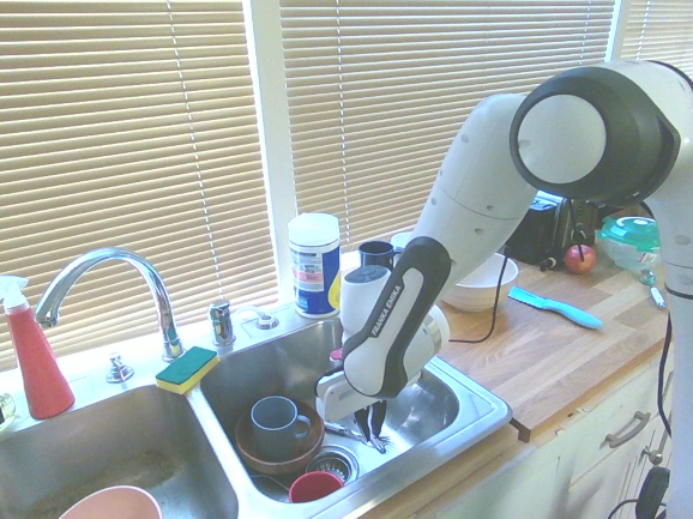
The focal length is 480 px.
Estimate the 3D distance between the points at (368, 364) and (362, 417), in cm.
26.1
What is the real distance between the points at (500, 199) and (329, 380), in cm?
42.3
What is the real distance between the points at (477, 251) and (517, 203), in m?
0.068
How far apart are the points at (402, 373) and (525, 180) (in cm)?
28.3
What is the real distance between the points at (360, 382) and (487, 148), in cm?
34.1
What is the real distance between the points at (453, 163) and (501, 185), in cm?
5.8
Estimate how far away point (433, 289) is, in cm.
54.7
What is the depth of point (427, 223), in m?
0.555
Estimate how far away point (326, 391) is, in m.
0.769
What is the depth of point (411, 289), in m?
0.561
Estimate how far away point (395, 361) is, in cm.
60.3
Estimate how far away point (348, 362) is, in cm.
64.7
